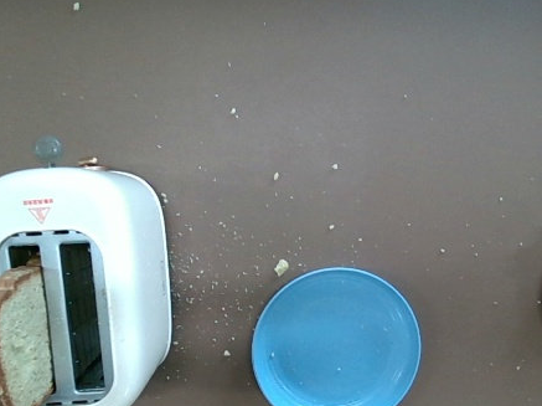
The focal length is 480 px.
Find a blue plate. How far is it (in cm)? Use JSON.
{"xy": [336, 342], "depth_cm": 57.6}
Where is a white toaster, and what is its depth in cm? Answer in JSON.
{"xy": [91, 220], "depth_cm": 38.7}
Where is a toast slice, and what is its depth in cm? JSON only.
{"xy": [10, 340], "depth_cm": 34.1}
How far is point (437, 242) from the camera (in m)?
0.572
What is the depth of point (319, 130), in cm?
54.7
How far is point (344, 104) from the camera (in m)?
0.544
